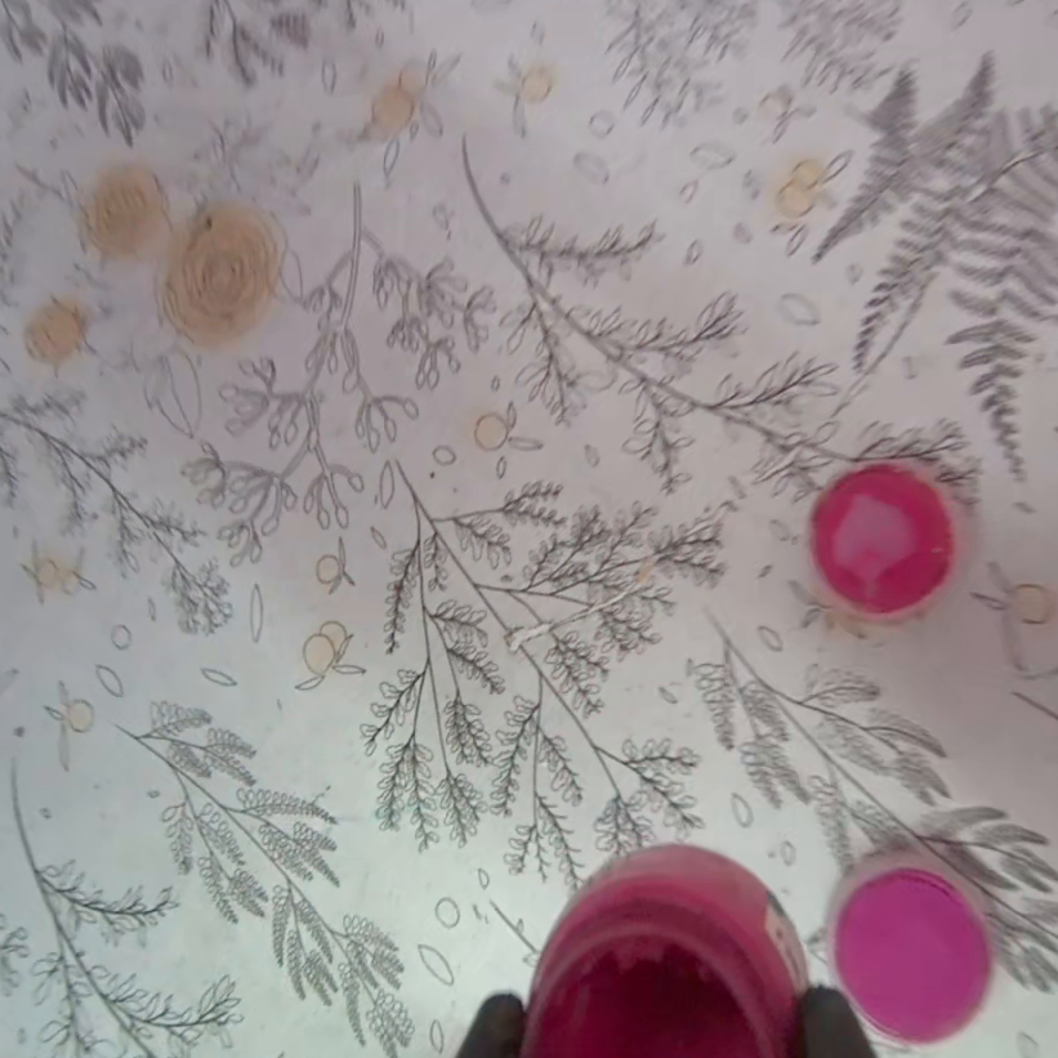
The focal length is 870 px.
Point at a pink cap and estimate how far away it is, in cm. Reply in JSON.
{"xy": [909, 922], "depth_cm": 17.5}
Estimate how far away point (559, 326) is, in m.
0.216
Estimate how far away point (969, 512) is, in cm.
19.3
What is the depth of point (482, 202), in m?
0.224
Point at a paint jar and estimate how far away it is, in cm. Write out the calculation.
Pixel: (883, 519)
Edges: (812, 553), (961, 528)
Span in the image = sqrt((961 - 812)^2 + (553 - 528)^2) = 151 px
True span: about 3.2 cm
Distance = focal length * true span / span in the image = 870 * 3.2 / 151 = 18.4 cm
